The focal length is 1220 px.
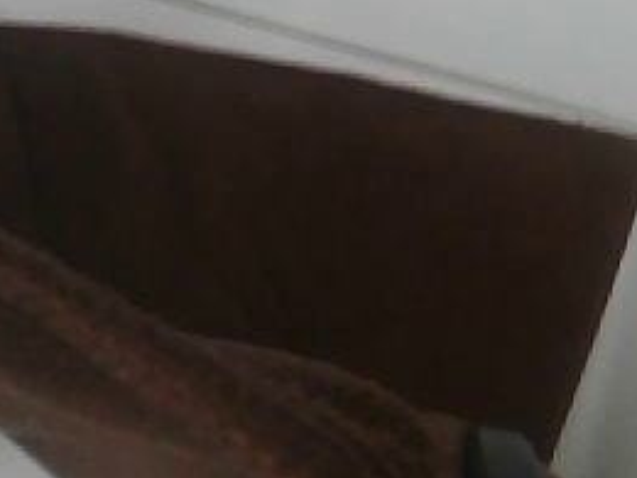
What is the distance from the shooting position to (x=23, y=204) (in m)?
0.473

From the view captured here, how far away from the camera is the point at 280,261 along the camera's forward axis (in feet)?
1.519

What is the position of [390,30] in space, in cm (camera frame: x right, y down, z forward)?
(3.0, -8.7, 50.8)

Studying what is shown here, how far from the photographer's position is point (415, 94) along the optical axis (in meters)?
0.491

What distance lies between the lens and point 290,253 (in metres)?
0.464

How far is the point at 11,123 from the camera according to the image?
0.486 m

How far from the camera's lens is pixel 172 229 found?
0.468 meters

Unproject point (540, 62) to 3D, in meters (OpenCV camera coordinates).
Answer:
(0.092, -0.074, 0.502)

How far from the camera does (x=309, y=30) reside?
0.508 m

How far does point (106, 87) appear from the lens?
49.2 cm

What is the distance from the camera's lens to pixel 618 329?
0.451 meters
